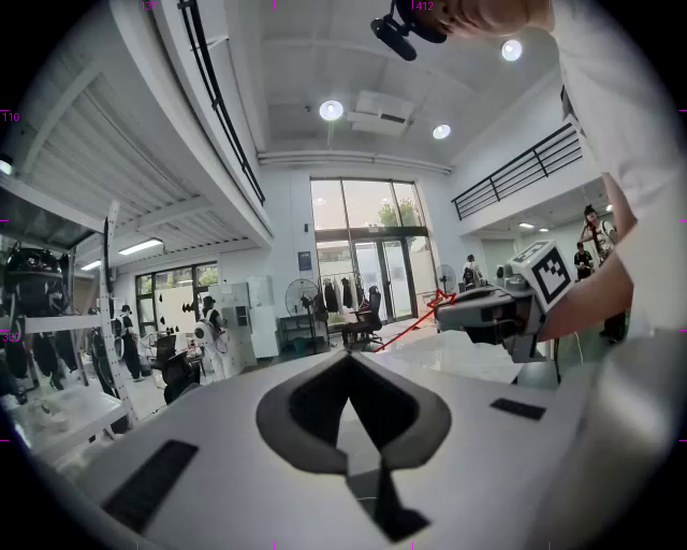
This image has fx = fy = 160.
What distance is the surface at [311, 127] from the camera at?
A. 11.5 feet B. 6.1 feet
A
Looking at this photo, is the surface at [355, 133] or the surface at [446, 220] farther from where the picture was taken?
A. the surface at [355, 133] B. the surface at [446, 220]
B
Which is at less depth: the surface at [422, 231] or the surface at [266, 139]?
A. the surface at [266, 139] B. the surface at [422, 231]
A
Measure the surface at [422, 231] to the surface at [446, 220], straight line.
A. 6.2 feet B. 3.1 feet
B
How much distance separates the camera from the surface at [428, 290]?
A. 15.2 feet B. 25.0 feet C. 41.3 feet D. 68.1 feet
A
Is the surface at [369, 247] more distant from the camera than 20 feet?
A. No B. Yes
A
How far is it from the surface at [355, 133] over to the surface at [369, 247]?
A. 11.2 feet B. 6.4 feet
A
